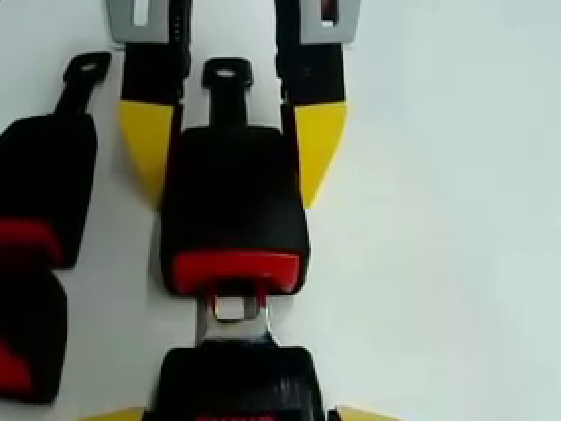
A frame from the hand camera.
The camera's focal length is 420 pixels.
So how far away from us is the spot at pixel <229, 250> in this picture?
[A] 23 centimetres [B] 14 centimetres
[B]
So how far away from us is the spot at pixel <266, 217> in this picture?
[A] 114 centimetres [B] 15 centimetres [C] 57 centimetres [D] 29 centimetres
[B]
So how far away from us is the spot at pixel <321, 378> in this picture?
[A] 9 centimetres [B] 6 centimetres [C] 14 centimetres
[C]
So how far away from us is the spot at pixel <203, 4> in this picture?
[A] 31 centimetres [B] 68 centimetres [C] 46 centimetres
[A]
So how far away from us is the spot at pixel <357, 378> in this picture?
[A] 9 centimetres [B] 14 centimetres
[B]
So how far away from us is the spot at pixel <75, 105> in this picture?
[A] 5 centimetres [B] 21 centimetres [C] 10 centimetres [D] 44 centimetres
[B]
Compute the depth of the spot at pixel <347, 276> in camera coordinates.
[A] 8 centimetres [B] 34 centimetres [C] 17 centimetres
[C]
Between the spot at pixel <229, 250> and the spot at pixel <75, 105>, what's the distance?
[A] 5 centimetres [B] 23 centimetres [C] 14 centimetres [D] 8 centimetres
[C]
